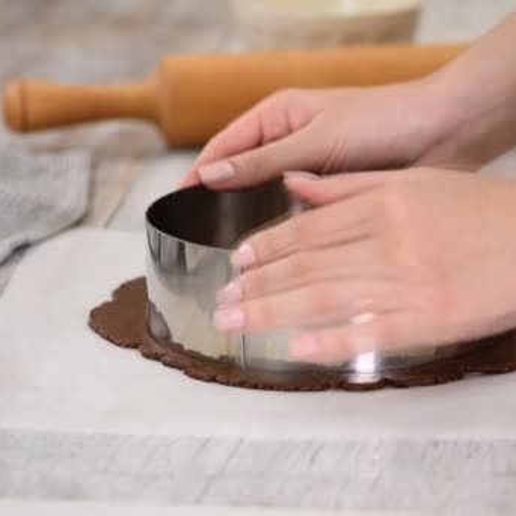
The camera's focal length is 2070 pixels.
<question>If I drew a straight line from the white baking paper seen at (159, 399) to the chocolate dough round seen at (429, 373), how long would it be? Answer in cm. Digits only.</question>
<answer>12.0</answer>
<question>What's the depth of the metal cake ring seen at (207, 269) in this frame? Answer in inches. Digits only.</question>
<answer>36.3</answer>
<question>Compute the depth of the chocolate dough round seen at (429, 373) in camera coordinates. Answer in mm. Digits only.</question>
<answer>921</answer>
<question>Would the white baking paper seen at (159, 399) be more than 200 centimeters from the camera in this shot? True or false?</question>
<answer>false</answer>
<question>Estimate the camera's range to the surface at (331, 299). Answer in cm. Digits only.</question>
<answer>87.7</answer>
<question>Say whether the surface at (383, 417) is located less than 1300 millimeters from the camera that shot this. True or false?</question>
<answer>true</answer>
